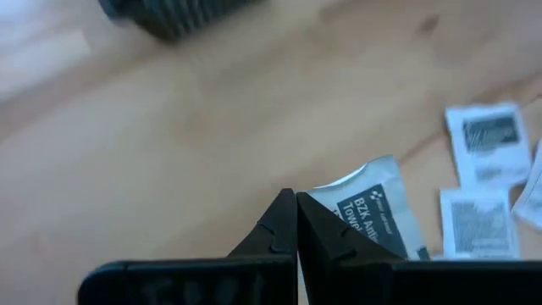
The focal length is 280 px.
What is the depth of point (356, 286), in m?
0.049
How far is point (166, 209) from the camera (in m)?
0.170
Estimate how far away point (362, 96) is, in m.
0.185
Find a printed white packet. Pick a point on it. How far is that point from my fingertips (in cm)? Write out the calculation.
Where the fingertips would meet: at (298, 202), depth ≈ 11.0 cm
Printed white packet: at (478, 225), depth ≈ 17.4 cm
Ahead = object depth - fingertip depth = 17.4 - 11.0 = 6.4 cm
Right of the fingertips ≈ 12.2 cm
Down from the fingertips ≈ 2.6 cm
Straight-line distance = sqrt(ahead^2 + right^2 + down^2) = sqrt(6.4^2 + 12.2^2 + 2.6^2) = 14.0 cm
